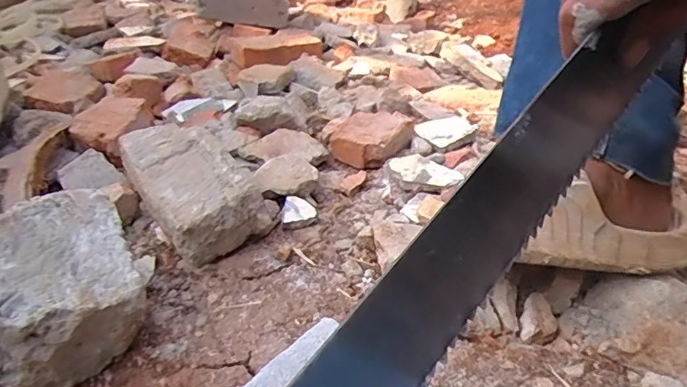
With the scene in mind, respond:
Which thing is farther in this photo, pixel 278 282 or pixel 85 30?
pixel 85 30

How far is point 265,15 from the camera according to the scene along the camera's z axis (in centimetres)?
105.0

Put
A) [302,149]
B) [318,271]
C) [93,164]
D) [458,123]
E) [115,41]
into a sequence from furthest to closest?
1. [115,41]
2. [458,123]
3. [302,149]
4. [93,164]
5. [318,271]

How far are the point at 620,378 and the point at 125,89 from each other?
0.71 metres

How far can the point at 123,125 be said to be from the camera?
62.5cm

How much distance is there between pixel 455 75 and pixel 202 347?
715 millimetres

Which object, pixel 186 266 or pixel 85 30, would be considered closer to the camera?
pixel 186 266

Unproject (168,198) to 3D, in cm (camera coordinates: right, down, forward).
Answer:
(-16.8, 0.5, 45.8)

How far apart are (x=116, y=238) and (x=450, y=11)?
1106 mm

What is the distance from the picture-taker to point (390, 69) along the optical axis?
0.92 metres

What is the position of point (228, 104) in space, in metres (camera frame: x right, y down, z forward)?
(-0.187, -0.143, 0.781)

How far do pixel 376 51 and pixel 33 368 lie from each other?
842 millimetres

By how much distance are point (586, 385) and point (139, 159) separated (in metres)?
0.45

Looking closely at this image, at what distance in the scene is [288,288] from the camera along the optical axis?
445mm

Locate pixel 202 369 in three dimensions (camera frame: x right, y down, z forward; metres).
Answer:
(-0.109, 0.135, 0.367)

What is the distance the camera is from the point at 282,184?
550 mm

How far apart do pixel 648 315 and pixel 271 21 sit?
90.1 cm

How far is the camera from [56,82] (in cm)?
74.6

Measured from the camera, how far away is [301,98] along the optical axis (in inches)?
32.31

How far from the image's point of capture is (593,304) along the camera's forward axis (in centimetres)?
44.3

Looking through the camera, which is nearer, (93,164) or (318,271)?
(318,271)

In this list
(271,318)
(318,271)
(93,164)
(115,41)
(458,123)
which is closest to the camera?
(271,318)

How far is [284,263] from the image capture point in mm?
473
